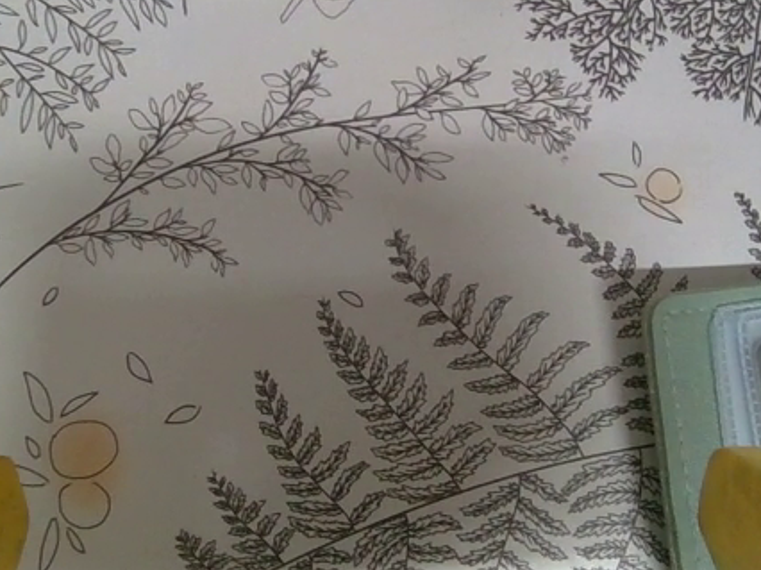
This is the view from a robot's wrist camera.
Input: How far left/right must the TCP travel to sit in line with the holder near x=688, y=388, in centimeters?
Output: About 6.1 centimeters to the right, I think.
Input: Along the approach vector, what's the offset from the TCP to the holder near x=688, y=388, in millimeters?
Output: Close to 35 millimeters.
